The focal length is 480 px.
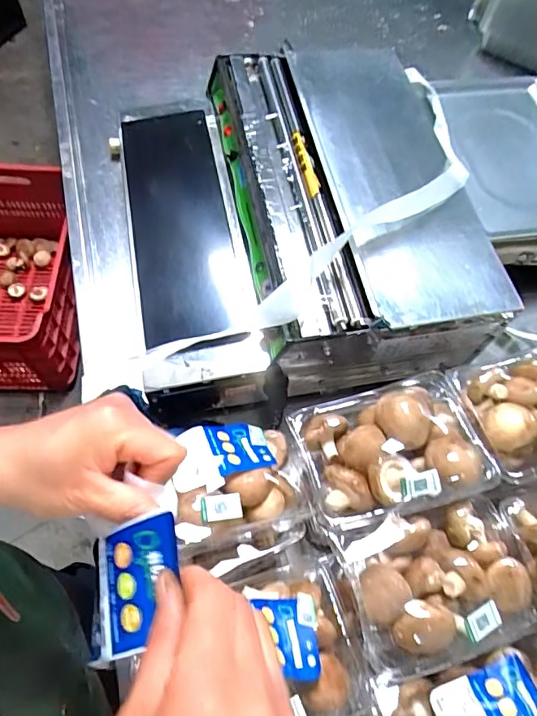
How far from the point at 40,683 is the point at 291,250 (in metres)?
0.47

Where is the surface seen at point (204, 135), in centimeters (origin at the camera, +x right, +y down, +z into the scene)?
(-9.1, -31.5, 68.6)

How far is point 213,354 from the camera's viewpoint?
1.901ft

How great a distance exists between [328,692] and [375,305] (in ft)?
1.18

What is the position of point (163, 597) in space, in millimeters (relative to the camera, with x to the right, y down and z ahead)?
(-50, 115, 226)

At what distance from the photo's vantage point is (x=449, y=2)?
3.427 feet

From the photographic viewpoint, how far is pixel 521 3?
0.95 m

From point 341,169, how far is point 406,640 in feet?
1.72

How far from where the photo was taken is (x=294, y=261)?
53.5 centimetres

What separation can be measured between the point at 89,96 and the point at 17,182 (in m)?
0.64

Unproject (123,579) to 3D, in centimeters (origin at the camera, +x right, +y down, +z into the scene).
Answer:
(-7.7, 11.7, 25.0)

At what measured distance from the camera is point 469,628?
1.248ft

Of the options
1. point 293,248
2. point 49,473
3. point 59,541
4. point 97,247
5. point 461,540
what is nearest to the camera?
point 49,473

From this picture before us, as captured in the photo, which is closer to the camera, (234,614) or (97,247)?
(234,614)

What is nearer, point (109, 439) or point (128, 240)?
point (109, 439)

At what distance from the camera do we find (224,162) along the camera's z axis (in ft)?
2.20

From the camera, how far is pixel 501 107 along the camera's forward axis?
0.78 meters

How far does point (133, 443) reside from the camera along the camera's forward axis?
264mm

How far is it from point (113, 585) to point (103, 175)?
0.71 m

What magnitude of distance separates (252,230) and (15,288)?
3.723 ft

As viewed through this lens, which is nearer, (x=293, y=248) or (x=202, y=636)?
(x=202, y=636)

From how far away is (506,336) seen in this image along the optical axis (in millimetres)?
711

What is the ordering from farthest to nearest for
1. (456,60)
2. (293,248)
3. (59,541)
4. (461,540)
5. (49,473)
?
(59,541), (456,60), (293,248), (461,540), (49,473)
